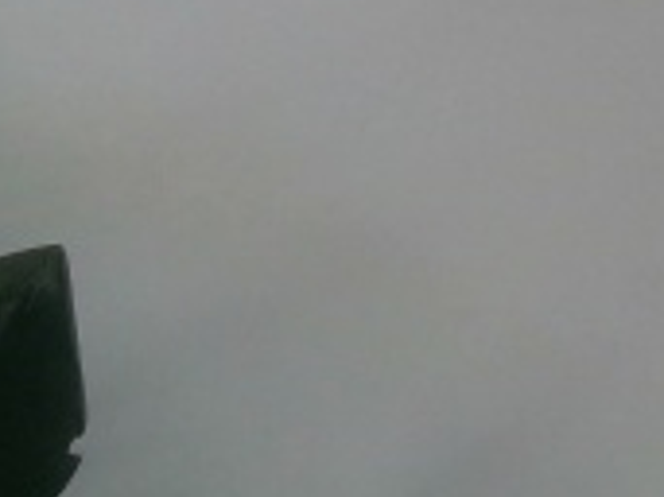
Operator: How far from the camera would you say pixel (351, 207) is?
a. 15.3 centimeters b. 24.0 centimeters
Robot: b
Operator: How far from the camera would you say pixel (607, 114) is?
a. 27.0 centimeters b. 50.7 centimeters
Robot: a
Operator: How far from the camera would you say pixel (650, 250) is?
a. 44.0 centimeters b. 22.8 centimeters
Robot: b
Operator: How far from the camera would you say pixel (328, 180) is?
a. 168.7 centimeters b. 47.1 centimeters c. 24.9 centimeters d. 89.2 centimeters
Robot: c
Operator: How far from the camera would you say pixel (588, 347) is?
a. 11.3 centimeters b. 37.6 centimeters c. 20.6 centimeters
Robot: c
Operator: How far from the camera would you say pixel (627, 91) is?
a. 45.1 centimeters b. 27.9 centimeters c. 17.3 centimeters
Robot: b
